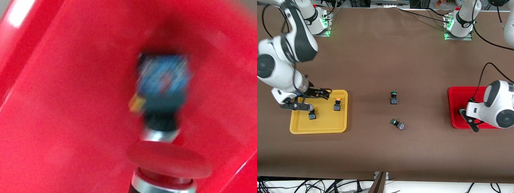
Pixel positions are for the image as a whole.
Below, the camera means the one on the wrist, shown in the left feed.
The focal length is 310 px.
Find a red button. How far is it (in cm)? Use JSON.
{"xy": [166, 170], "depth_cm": 13.0}
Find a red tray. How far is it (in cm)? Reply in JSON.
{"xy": [30, 102], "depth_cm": 23.1}
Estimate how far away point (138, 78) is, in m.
0.22
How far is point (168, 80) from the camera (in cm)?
21.7
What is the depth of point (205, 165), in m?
0.14
